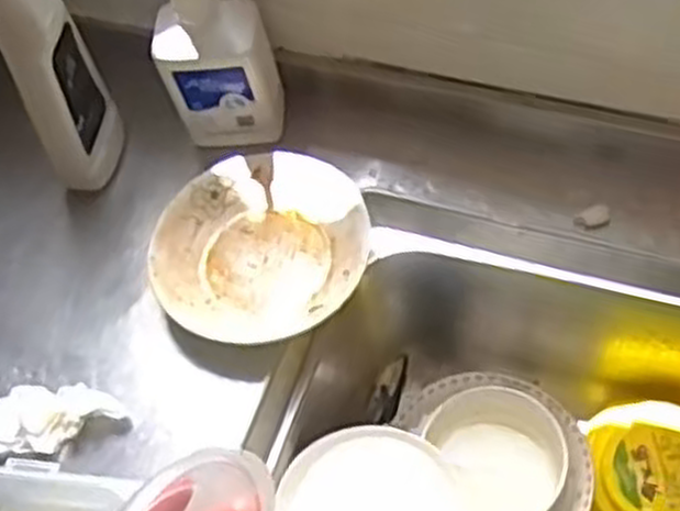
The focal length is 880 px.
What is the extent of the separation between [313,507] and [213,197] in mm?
267

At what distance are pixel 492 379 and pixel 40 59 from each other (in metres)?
0.457

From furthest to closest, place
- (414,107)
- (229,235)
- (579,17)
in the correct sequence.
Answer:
(579,17)
(414,107)
(229,235)

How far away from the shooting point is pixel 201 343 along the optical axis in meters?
0.689

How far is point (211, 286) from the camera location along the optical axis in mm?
712

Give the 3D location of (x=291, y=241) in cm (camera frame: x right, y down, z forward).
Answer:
(-3.9, -1.2, 72.6)

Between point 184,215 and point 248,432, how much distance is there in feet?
0.619

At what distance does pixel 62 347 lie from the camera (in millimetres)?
709

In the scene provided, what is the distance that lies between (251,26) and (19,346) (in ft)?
1.017

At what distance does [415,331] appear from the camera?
2.915 feet

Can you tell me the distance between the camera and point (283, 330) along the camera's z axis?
0.684m

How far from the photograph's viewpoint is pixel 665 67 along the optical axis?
994mm

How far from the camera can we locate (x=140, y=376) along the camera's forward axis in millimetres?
686

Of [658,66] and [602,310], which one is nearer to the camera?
[602,310]

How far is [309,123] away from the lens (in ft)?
2.738

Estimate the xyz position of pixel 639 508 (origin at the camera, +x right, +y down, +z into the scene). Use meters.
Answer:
(0.261, 0.220, 0.747)

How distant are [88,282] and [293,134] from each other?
233 millimetres

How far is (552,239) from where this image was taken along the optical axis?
717mm

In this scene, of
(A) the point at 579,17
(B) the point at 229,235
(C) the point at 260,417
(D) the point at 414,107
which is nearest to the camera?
(C) the point at 260,417

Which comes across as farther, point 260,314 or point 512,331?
point 512,331

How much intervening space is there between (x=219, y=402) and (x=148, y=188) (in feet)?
0.735

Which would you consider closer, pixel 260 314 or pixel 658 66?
pixel 260 314

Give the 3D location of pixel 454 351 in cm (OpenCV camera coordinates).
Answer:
(11.7, 9.8, 89.2)
